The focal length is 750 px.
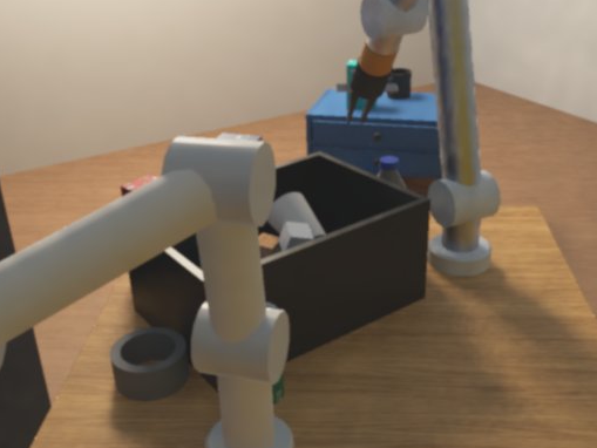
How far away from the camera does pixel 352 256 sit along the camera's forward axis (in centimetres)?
105.5

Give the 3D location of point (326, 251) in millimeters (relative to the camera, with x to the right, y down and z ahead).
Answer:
(38, 37, 1020)

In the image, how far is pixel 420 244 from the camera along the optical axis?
1.137 meters

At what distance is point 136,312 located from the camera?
1172mm

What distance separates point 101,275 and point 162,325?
0.490 m

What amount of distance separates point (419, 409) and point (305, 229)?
0.986 feet

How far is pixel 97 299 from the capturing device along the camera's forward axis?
252.6 cm

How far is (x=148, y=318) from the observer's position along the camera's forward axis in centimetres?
113.4

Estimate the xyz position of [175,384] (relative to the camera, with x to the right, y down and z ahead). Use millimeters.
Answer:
(-164, 214, 988)

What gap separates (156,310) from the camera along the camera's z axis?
1.093 metres

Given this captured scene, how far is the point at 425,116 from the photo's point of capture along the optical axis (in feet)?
8.516

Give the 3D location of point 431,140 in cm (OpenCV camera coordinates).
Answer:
(44.5, -28.2, 257.3)

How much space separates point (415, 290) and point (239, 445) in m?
0.443

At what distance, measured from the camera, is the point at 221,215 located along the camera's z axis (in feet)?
2.197

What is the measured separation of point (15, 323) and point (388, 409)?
53.1 centimetres

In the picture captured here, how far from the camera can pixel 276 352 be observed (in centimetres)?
78.3
